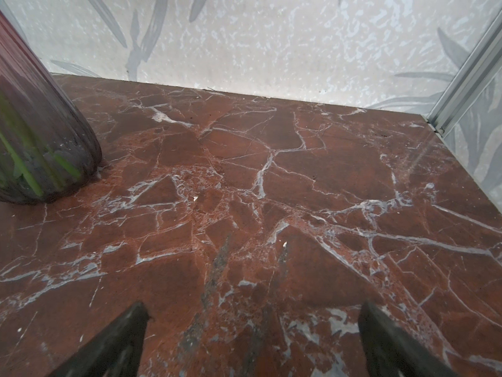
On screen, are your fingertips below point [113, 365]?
No

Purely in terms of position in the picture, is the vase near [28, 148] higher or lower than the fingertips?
Higher

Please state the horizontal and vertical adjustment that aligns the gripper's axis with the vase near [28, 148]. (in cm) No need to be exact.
Left: 19cm, then up: 4cm

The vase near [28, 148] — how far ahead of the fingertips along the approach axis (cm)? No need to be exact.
11cm

